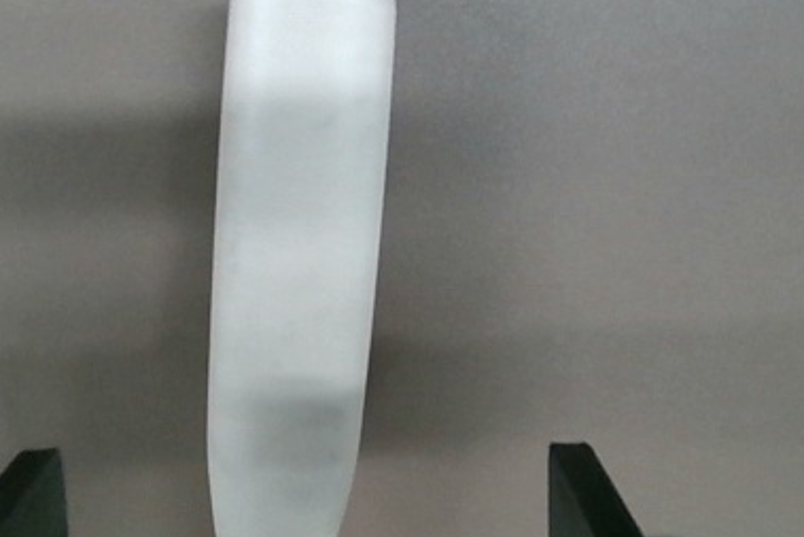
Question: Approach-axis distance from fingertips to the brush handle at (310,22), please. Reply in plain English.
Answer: Around 1.1 inches to go.

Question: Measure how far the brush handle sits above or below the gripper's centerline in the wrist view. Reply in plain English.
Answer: Moving 3.5 inches up aligns it.

